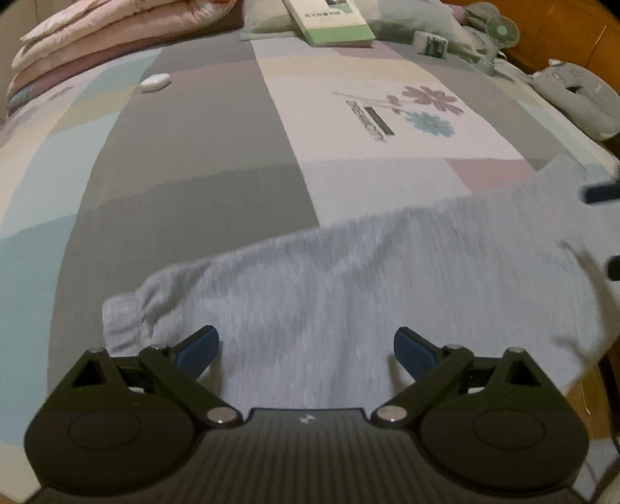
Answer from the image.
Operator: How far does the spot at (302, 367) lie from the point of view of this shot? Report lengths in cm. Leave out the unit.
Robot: 16.3
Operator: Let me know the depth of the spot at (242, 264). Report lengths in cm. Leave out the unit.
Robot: 19.1
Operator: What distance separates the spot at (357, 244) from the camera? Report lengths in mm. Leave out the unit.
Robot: 211
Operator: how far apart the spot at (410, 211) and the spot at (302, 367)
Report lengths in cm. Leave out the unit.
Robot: 15.3
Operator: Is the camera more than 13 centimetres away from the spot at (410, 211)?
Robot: yes
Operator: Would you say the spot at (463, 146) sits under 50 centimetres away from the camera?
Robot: yes
